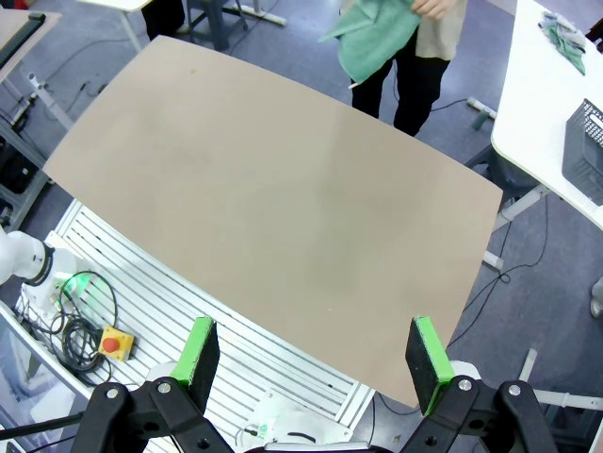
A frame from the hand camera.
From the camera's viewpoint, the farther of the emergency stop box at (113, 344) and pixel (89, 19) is pixel (89, 19).
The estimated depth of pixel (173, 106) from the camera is 34.2 in.
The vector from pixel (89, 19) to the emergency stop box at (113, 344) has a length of 125.8 in.
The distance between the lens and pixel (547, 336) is 61.0 in.
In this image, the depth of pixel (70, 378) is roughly 27.9 in.
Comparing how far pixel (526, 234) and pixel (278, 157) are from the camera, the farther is pixel (526, 234).
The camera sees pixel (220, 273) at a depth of 28.8 in.
